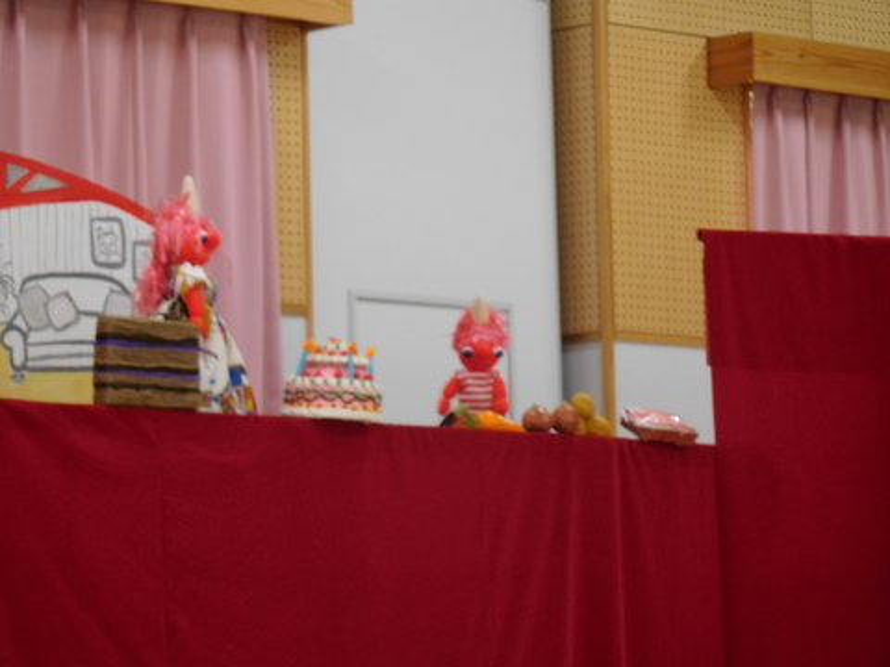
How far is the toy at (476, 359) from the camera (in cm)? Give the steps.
Edge pixels: (477, 298), (475, 413)
Real size ≈ 23.3 cm
Apparent size = sqrt((477 - 475)^2 + (413 - 298)^2) = 115 px
Focal length ≈ 4620 px
Distance = focal length * real size / apparent size = 4620 * 23.3 / 115 = 936.1 cm
